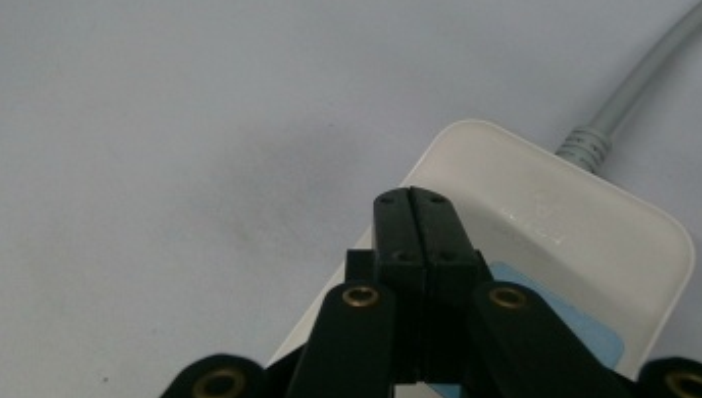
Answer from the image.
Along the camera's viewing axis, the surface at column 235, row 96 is 18.1 cm out.
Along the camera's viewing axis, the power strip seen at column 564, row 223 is 10.8 cm out.
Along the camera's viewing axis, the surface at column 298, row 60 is 18.1 cm out.
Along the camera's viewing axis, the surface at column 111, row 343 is 15.5 cm out.
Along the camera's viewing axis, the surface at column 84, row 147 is 19.0 cm out.
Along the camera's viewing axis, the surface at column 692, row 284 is 12.3 cm out.
